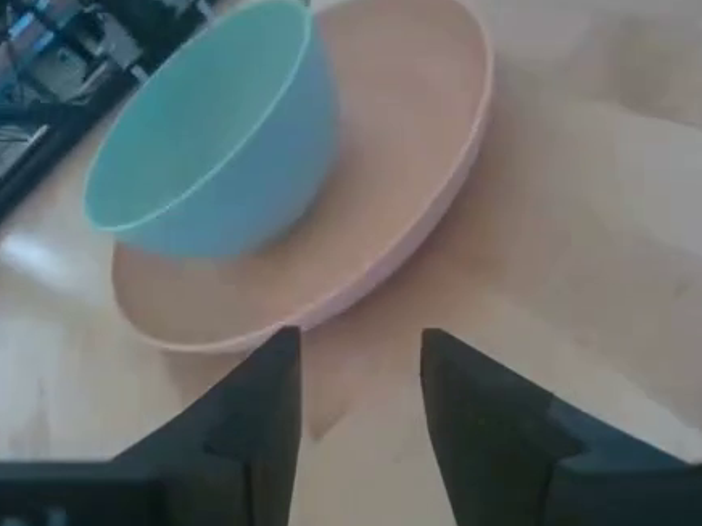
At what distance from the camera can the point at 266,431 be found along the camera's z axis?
6.4 centimetres

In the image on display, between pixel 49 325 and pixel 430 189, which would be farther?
pixel 49 325

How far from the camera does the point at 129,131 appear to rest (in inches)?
11.74

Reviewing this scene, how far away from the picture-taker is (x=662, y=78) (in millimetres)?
221

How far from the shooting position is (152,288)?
0.984 ft

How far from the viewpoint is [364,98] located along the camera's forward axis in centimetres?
32.8

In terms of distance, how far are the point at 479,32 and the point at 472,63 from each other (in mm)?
16

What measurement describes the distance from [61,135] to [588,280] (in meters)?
0.625

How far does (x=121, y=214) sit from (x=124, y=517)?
10.07 inches

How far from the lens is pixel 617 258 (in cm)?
18.9

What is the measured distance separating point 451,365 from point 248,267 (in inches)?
8.63

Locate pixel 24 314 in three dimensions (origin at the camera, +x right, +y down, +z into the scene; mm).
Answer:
(-283, 45, 438)

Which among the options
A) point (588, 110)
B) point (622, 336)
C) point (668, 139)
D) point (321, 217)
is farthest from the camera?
point (321, 217)

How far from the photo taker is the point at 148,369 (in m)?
0.301

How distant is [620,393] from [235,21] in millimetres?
265

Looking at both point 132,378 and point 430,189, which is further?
point 132,378

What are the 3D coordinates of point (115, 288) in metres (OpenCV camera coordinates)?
(-0.134, 0.015, 0.290)

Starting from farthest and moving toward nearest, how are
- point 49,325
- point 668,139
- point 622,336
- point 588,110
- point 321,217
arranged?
point 49,325, point 321,217, point 588,110, point 668,139, point 622,336

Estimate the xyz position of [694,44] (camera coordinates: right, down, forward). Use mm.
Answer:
(141, -90, 222)

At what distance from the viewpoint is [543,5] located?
290 mm

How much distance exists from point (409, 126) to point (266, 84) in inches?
3.53

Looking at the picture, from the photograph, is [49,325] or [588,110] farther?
[49,325]

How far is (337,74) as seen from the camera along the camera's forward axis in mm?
351
